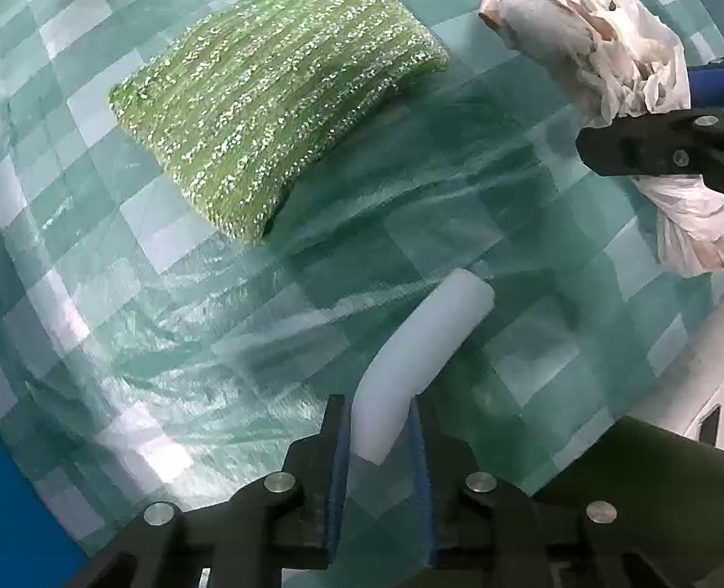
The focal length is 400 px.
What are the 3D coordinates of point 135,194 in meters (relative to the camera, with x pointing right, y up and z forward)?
(-0.080, 0.036, 0.122)

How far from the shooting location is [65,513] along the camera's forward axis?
0.113 m

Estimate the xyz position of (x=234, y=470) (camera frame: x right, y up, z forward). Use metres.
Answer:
(-0.046, -0.062, 0.126)

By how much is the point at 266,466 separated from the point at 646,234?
0.194 meters

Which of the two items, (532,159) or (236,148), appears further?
(532,159)

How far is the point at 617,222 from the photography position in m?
0.150

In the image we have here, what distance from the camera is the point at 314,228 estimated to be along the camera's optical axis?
13.1 cm

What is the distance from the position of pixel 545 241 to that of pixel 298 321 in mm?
99

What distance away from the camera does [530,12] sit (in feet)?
0.272

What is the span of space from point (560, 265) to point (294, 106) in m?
0.116

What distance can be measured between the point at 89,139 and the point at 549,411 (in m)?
0.212

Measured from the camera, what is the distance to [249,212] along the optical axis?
120 mm

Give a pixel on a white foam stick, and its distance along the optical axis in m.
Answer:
(418, 359), 0.119 m

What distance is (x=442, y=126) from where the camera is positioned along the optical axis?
0.454ft

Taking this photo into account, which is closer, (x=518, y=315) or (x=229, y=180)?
(x=229, y=180)

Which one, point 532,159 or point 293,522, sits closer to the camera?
point 293,522

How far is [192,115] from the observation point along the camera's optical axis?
4.46 inches

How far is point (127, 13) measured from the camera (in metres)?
0.118

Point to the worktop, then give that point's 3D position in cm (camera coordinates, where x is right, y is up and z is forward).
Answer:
(541, 230), at (7.0, 2.5, 14.4)
